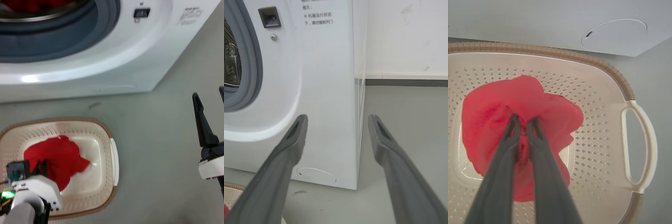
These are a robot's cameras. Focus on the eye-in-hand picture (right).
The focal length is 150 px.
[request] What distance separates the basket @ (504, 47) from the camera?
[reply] 19.3 cm
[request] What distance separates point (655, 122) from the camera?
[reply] 44.6 cm
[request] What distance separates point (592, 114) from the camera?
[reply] 30.7 cm
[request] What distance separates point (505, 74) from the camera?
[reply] 24.2 cm
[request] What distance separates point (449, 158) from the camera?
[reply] 23.8 cm
